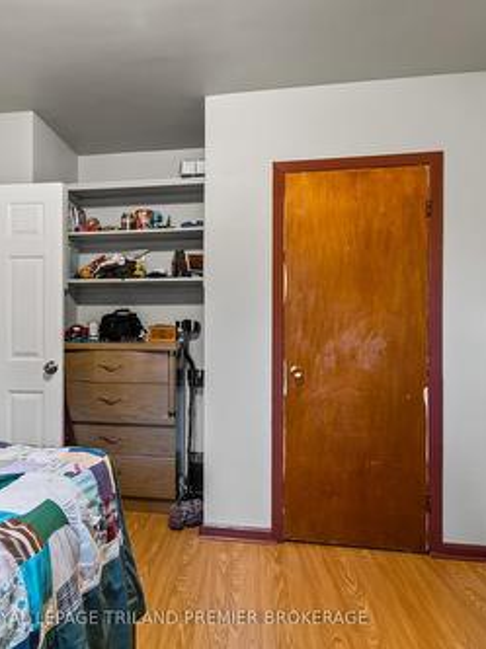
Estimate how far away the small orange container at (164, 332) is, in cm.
318.9
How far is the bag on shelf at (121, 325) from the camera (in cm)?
328.9
